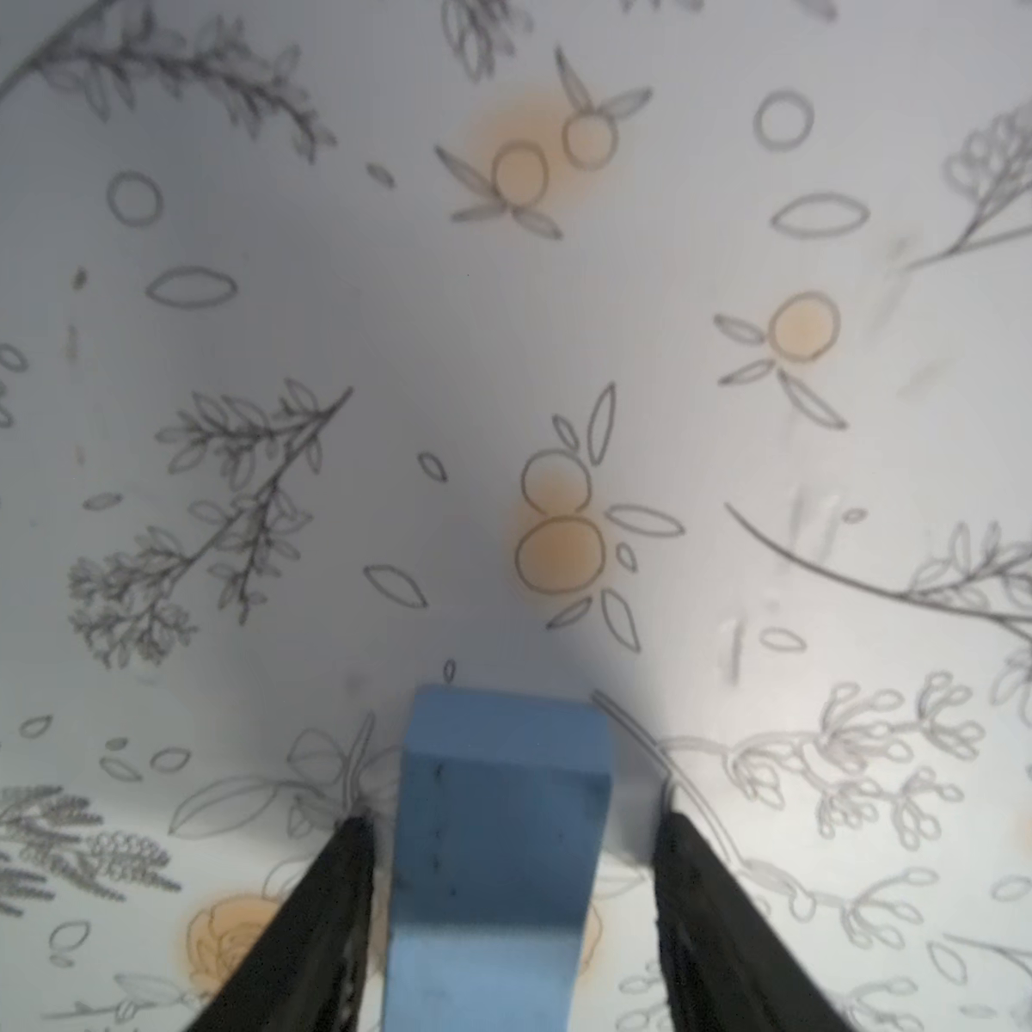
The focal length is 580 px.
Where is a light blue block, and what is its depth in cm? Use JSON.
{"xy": [506, 768], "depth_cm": 7.9}
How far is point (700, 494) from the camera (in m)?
0.081
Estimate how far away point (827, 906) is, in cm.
9.9
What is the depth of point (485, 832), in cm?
8.1
